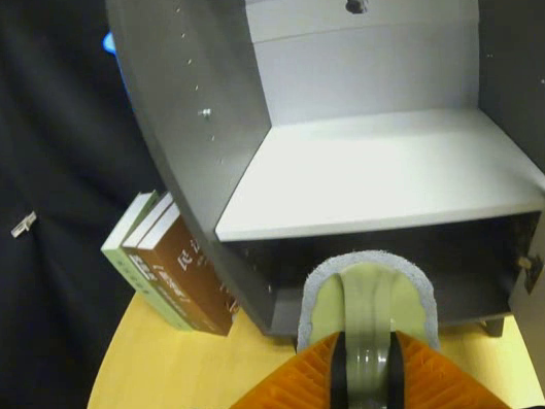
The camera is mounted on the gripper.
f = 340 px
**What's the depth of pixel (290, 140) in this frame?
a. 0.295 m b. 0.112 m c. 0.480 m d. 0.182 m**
c. 0.480 m

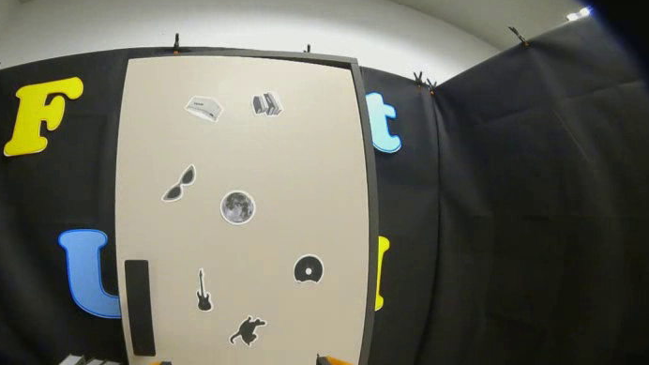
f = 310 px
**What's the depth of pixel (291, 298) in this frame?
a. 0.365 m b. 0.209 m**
a. 0.365 m

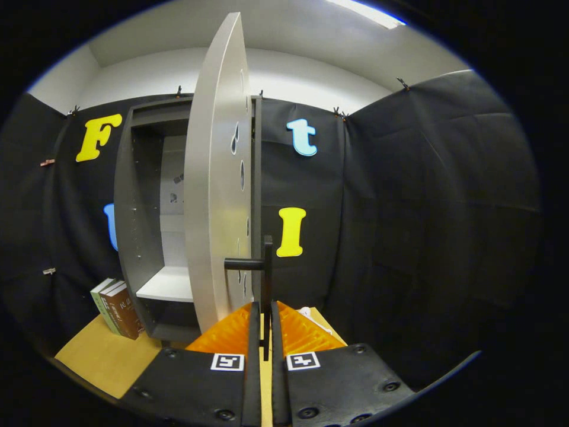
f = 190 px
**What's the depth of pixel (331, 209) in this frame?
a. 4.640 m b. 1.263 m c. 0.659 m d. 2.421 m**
b. 1.263 m

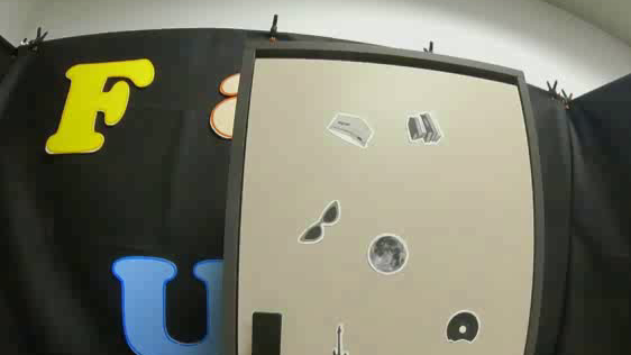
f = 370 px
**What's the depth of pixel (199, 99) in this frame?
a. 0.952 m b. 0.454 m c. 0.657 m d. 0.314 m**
a. 0.952 m

